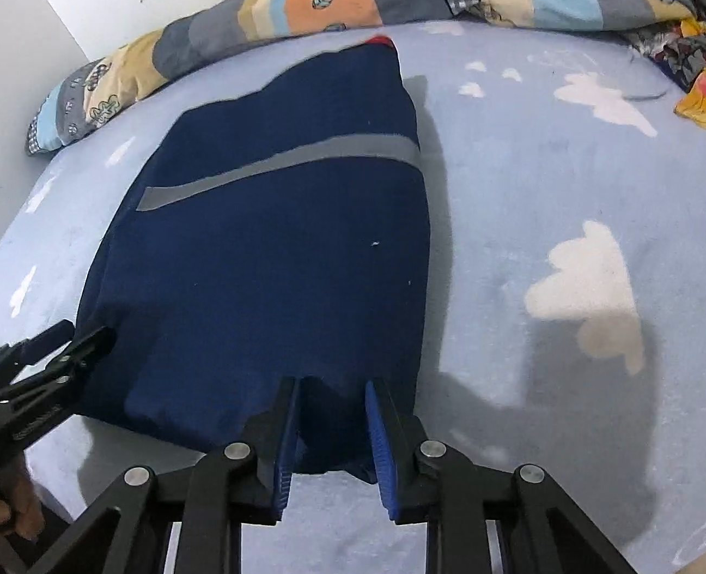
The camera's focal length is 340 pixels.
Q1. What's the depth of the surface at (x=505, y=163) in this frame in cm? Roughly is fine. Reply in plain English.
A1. Roughly 23 cm.

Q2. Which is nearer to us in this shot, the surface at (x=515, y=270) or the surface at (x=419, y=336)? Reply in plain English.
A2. The surface at (x=419, y=336), it seems.

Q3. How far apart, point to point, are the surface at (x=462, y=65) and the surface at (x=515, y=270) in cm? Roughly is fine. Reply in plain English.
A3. About 29 cm apart.

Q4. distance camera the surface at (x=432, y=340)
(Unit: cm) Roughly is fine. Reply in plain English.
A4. Estimated at 17 cm.

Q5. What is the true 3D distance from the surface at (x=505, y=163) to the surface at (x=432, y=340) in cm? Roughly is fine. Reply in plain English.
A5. 15 cm

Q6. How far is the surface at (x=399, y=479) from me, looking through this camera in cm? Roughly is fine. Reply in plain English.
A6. Close to 7 cm.

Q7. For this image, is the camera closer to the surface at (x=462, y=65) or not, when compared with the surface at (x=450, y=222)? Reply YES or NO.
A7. NO.

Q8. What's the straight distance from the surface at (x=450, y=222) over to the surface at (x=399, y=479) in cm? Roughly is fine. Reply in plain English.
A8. Roughly 17 cm in a straight line.

